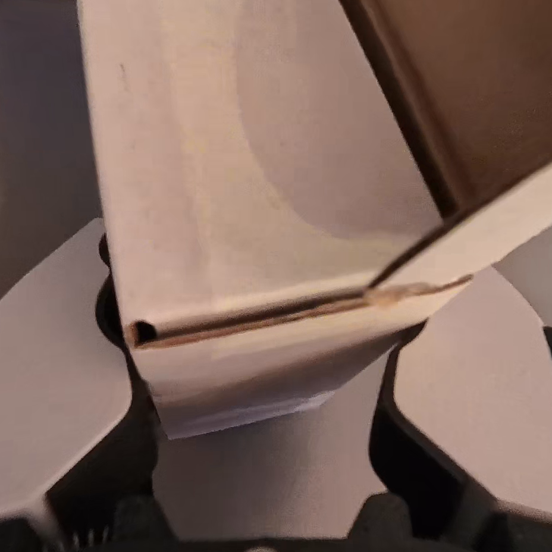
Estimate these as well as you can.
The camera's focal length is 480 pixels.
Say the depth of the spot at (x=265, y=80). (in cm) Close to 8.1 centimeters.
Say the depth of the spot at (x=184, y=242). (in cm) Close to 6.9 centimeters.
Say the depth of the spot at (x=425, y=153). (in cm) Close to 7.8 centimeters.
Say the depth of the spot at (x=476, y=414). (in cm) Close to 7.5 centimeters.
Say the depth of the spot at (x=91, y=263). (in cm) Close to 10.6 centimeters.
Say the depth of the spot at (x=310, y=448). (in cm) Close to 16.8 centimeters.
